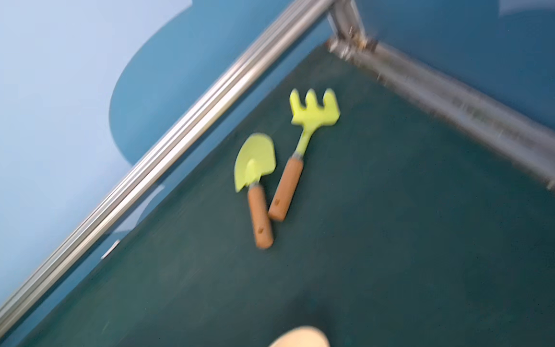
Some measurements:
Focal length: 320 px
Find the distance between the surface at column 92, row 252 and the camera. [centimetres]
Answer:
58.3 cm
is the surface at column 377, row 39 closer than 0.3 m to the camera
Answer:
no
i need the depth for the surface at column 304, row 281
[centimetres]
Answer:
38.0 cm
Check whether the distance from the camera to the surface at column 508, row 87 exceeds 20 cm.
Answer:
yes
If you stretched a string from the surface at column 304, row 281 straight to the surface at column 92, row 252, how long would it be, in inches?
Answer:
17.3 in
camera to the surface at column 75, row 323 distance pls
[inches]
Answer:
21.4 in
